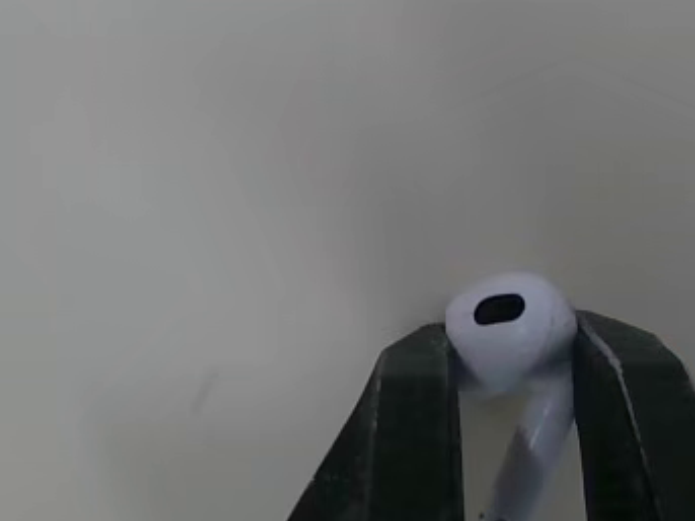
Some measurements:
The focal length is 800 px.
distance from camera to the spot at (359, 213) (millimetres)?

105

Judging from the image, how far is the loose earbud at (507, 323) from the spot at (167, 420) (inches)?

1.9

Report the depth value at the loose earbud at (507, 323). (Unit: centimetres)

9.0

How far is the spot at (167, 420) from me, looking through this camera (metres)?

0.107

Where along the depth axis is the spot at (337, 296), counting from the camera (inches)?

4.2

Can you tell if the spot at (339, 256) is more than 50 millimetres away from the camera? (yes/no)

Yes.

